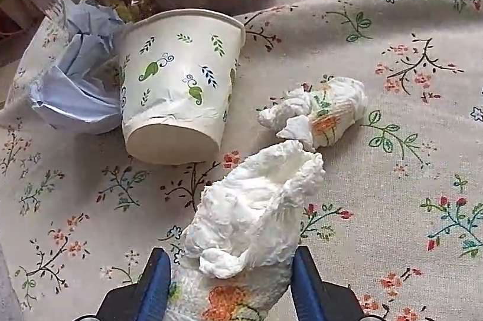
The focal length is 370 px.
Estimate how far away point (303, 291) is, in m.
0.101
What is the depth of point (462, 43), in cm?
19.3
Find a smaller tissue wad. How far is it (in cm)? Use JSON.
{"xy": [321, 109], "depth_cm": 17.7}
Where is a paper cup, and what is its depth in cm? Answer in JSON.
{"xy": [176, 85], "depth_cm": 18.2}
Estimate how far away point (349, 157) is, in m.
0.188
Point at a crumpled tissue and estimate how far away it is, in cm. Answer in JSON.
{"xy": [244, 250], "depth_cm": 10.8}
